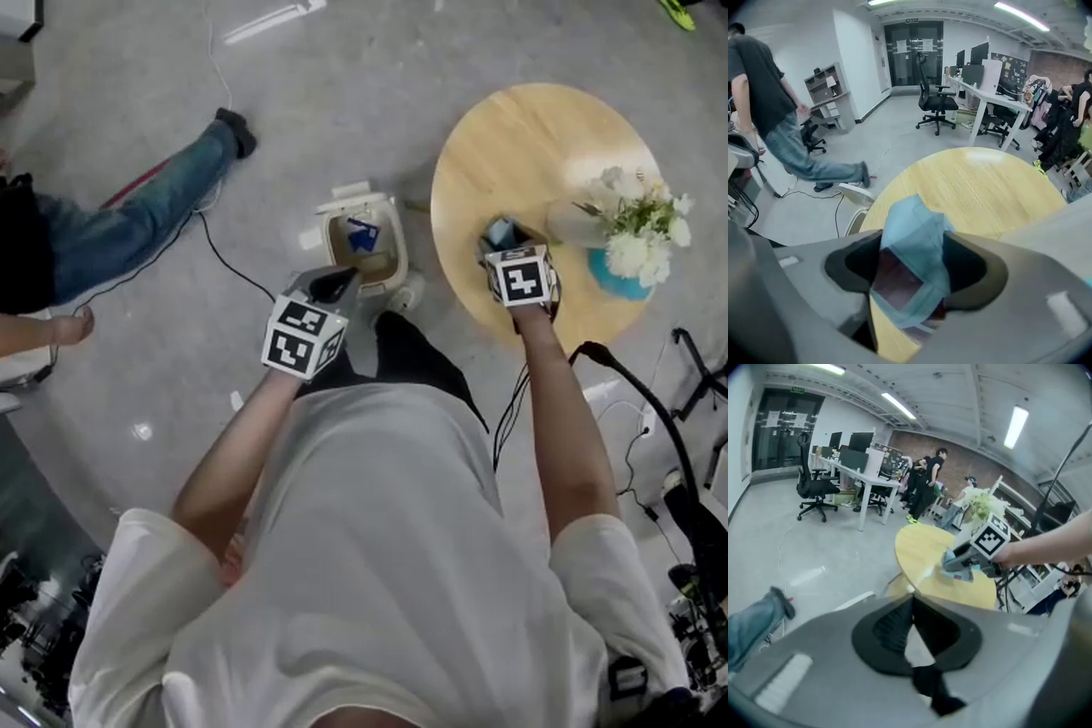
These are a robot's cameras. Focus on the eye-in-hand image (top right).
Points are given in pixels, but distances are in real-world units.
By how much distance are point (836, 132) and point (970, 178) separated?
2588mm

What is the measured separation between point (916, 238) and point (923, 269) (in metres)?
0.03

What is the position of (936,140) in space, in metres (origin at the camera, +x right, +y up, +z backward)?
(0.370, 0.596, -1.446)

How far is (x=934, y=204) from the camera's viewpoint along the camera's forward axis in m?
0.20

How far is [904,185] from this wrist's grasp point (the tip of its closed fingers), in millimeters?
134

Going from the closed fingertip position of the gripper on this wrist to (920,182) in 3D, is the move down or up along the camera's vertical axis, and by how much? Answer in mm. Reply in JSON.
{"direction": "up", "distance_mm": 50}

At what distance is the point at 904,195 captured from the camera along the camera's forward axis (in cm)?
22.1

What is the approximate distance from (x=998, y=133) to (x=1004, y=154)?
198.6 centimetres

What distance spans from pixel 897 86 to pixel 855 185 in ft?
12.38

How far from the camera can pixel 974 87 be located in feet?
2.57

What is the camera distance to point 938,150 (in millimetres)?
1318

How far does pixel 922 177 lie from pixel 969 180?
0.11m

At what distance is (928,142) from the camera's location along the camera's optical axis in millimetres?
1424

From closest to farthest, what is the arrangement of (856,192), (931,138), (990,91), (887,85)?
(856,192) < (990,91) < (931,138) < (887,85)

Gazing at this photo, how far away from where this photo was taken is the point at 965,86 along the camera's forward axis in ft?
3.24

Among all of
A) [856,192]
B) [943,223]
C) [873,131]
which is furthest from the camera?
[873,131]

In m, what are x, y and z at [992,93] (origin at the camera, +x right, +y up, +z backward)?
(0.737, 0.794, -0.633)

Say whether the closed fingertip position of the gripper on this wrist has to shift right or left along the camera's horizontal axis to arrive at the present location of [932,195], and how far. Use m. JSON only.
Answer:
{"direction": "right", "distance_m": 0.050}

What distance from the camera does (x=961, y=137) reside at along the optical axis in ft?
4.81

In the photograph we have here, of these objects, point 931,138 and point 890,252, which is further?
point 931,138

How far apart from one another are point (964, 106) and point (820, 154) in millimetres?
2691

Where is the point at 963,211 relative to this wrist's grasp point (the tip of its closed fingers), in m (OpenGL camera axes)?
(0.105, -0.008, -0.079)

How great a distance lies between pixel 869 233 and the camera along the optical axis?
0.270ft

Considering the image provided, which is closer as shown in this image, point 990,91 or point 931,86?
point 990,91

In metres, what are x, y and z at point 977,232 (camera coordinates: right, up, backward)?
(0.120, -0.091, -0.162)

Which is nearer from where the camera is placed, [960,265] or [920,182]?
[960,265]

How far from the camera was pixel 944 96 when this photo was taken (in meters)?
1.08
